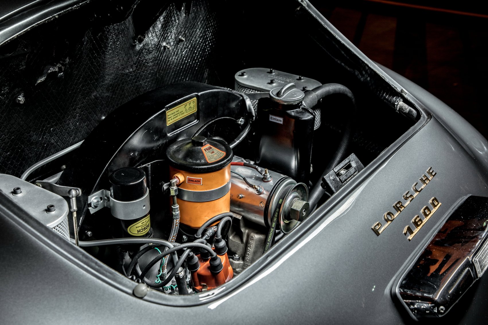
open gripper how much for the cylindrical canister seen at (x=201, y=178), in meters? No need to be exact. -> 0.10 m
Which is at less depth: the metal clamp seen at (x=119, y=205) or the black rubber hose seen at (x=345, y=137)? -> the metal clamp
